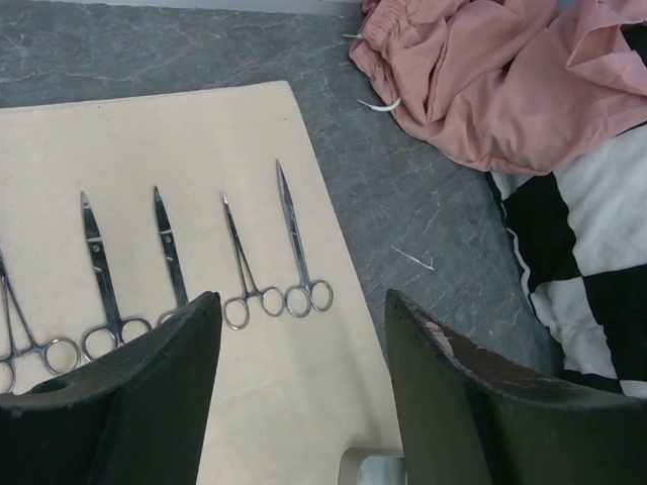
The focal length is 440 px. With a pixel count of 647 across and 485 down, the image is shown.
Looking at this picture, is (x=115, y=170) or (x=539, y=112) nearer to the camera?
(x=115, y=170)

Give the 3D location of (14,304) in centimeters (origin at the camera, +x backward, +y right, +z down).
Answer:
(-30.6, -22.5, 4.5)

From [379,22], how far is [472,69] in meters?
0.143

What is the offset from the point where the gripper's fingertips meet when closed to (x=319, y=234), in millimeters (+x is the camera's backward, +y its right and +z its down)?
(-309, 3, -27)

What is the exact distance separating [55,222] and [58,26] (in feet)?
0.564

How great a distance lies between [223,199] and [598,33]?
1.445ft

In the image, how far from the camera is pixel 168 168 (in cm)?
38.5

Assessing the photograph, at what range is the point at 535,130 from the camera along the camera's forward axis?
0.533 meters

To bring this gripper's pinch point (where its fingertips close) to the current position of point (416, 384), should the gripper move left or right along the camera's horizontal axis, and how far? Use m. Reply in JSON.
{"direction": "right", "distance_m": 0.030}

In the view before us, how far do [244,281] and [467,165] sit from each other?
0.358 metres

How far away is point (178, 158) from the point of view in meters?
0.391

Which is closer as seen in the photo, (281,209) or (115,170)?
(115,170)

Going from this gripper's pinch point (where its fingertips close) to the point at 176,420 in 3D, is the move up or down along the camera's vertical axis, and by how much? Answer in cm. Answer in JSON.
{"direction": "down", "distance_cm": 2.0}

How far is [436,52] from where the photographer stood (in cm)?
54.7

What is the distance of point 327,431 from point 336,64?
1.334ft

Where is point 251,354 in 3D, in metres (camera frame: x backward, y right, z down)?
(-0.395, -0.066, 0.102)

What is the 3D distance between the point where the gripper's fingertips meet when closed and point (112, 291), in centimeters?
25.3

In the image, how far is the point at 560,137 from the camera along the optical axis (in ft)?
1.713

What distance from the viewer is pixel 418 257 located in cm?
53.0

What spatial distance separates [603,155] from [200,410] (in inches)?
21.61

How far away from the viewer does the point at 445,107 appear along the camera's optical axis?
22.25 inches

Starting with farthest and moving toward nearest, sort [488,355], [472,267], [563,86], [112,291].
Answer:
[472,267] > [563,86] > [112,291] > [488,355]

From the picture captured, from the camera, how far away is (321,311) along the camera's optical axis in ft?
1.451

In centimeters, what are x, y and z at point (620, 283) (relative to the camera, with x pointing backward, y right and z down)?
(-51.7, 34.5, 4.8)

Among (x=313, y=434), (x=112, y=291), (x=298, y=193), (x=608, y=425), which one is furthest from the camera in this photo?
(x=298, y=193)

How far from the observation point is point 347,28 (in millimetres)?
539

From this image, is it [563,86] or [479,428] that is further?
[563,86]
